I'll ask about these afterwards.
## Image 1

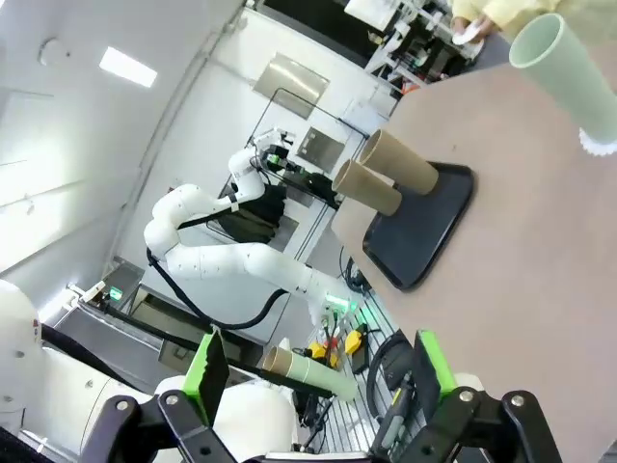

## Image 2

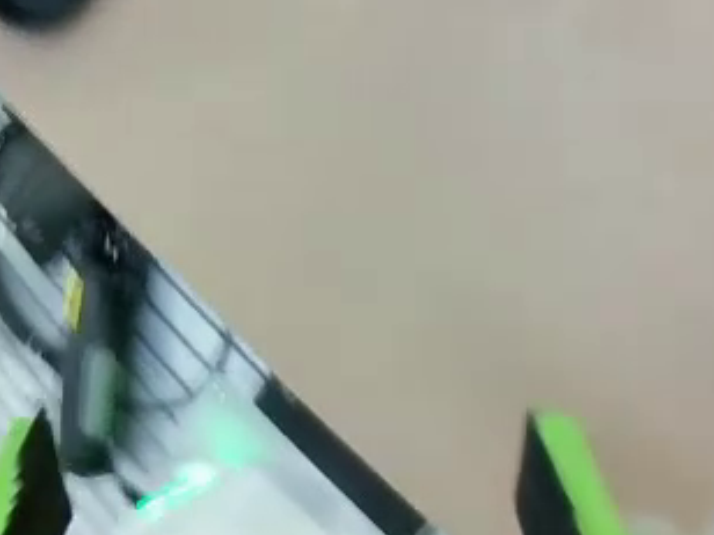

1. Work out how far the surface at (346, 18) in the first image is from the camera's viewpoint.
That's 3.96 meters.
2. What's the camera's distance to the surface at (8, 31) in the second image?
Somewhere near 0.50 meters.
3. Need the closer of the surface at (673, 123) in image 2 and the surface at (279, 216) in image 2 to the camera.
The surface at (673, 123) in image 2 is nearer.
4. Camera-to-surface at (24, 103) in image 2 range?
0.49 meters.
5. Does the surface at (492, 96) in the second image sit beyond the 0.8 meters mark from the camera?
no
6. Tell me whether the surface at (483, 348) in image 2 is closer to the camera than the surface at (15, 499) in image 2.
no
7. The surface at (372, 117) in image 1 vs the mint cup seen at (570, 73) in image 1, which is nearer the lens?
The mint cup seen at (570, 73) in image 1 is closest.
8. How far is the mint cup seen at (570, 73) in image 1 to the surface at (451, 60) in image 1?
They're about 3.15 meters apart.
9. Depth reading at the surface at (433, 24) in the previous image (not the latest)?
About 2.59 meters from the camera.
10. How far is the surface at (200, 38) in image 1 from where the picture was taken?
The camera is 3.51 meters from the surface at (200, 38) in image 1.
